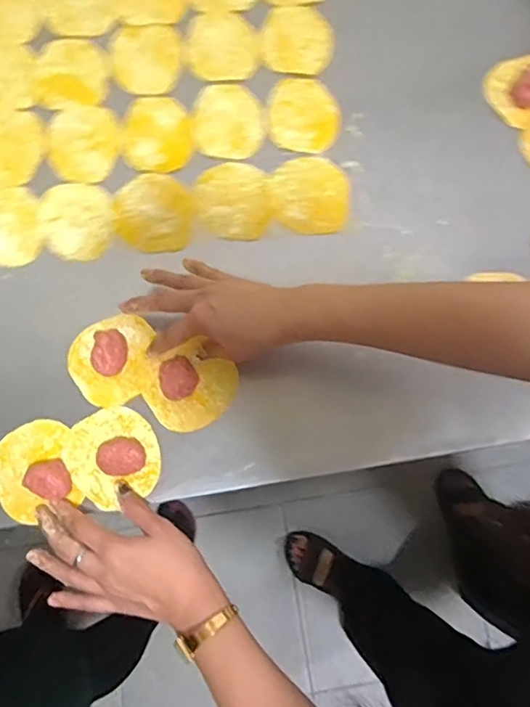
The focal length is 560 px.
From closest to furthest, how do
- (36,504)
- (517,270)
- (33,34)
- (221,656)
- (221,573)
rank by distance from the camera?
(221,656) → (36,504) → (517,270) → (33,34) → (221,573)

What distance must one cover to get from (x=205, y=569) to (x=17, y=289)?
31.6 centimetres

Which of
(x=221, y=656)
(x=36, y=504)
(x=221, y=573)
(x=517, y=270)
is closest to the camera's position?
(x=221, y=656)

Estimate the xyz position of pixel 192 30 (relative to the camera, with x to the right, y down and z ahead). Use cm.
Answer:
(-7.8, -34.6, 60.1)

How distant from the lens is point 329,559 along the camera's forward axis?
1220 mm

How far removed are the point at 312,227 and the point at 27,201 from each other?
283mm

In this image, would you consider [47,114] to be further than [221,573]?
No

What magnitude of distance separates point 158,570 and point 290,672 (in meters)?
0.92

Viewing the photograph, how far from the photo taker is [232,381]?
52.1 cm

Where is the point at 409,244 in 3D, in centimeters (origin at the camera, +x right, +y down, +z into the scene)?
(14.3, -10.9, 55.8)

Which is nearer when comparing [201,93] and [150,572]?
[150,572]

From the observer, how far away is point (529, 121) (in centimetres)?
58.6

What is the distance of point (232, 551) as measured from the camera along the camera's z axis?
1.23 metres

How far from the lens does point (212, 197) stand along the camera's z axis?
561 millimetres

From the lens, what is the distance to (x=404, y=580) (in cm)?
122.2

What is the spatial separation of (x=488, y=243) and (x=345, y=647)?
3.175 feet

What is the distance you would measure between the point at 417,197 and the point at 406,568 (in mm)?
934

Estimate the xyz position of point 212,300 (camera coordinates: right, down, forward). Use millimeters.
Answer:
(-43, -43, 463)

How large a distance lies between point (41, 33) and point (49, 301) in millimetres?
294

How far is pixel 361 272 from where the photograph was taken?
1.830ft

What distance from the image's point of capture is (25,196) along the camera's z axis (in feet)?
1.83

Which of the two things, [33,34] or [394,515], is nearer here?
[33,34]

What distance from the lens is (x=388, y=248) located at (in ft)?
1.83
